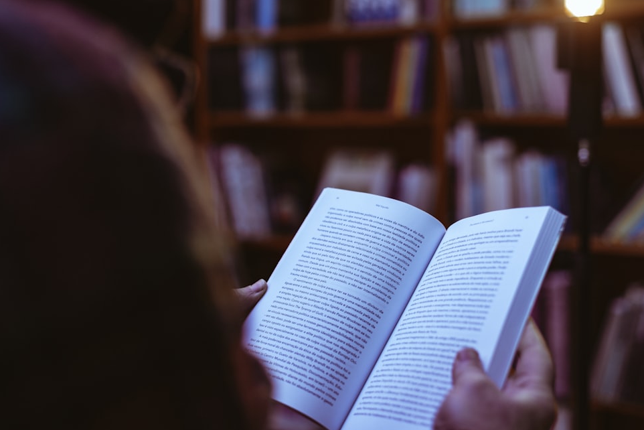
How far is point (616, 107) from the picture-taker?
2.07 m

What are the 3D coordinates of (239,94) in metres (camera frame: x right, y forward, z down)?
(-0.34, 2.74, -0.50)

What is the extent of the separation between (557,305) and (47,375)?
1.97 m

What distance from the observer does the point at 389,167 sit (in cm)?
253

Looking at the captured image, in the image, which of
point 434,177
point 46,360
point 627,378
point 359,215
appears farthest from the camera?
point 434,177

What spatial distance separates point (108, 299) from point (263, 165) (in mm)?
2333

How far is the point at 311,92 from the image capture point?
2639 mm

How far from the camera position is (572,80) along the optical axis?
1368mm

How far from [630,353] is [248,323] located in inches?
62.1

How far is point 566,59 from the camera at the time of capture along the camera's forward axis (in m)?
1.39

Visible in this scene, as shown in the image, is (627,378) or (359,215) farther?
(627,378)

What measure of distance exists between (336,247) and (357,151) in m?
1.92

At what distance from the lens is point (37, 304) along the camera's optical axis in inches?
14.5

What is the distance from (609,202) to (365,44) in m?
1.12

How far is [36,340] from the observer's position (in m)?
0.37

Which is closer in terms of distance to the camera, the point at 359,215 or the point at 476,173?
the point at 359,215

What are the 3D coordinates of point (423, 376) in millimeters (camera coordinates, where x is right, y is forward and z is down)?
(105, 690, 167)

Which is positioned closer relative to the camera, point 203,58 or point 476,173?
point 476,173

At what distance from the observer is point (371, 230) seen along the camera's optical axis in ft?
2.82

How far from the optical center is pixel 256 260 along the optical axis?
2.81 m

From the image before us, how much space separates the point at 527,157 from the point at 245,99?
1.17 m

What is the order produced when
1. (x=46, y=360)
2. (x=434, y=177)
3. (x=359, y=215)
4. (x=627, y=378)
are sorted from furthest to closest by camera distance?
(x=434, y=177) > (x=627, y=378) > (x=359, y=215) > (x=46, y=360)

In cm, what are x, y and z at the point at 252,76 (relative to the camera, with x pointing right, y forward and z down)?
(-28, 267, -56)
